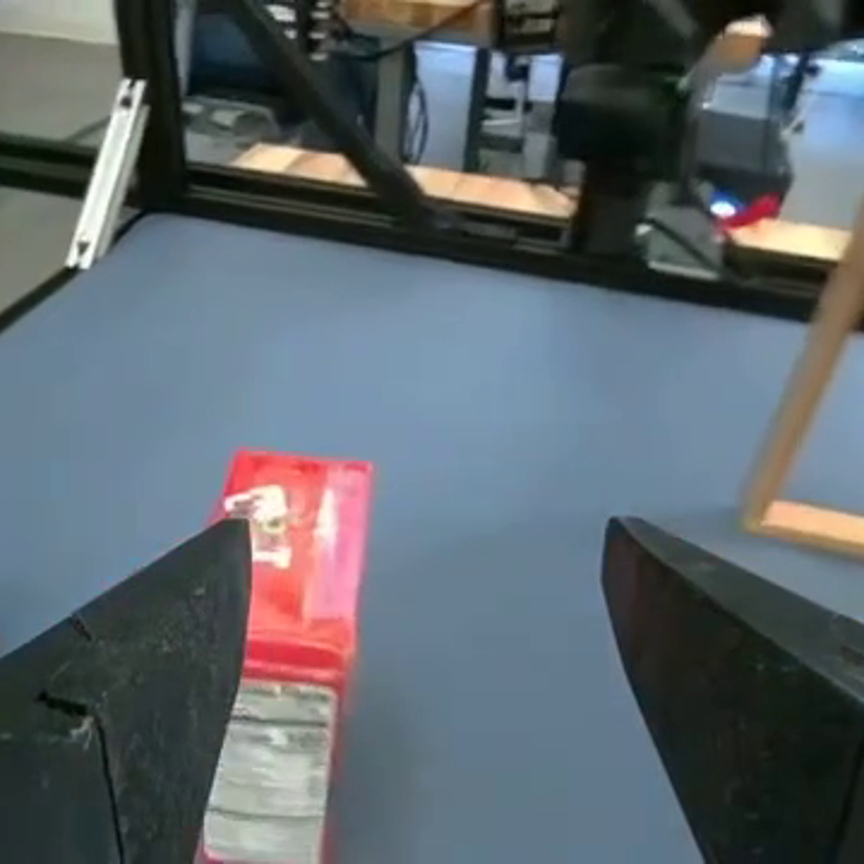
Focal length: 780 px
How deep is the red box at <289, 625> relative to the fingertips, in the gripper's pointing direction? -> 6.0 cm along the approach axis.
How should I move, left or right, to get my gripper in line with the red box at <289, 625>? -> left
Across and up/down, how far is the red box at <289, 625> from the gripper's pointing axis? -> Go 3.0 cm left and 5.3 cm down.
